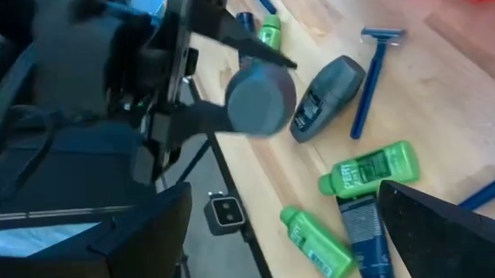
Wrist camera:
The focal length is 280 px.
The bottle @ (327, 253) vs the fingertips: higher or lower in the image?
Lower
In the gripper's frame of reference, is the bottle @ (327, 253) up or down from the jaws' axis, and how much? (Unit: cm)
14.5cm down
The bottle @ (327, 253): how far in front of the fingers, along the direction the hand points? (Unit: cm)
About 13.6cm
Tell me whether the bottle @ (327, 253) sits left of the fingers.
No
